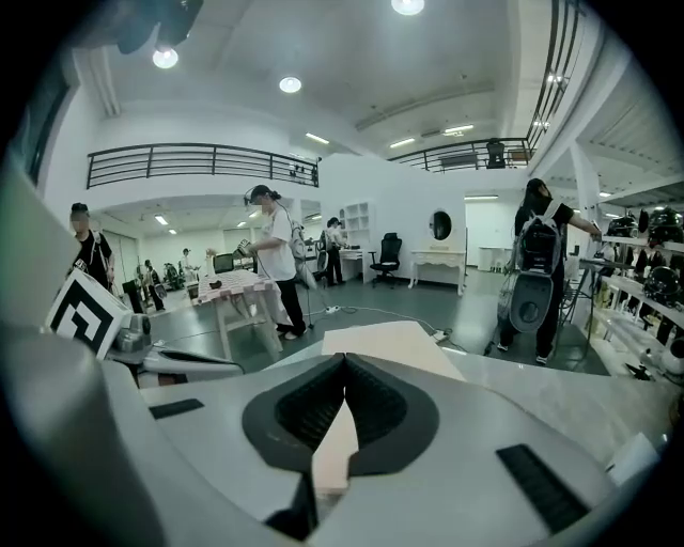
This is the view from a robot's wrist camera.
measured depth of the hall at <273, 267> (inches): 58.4
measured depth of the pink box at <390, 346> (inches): 12.5
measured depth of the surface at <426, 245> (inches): 120.4
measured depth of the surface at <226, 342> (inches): 42.3
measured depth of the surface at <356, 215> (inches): 152.4
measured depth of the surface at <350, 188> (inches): 155.1
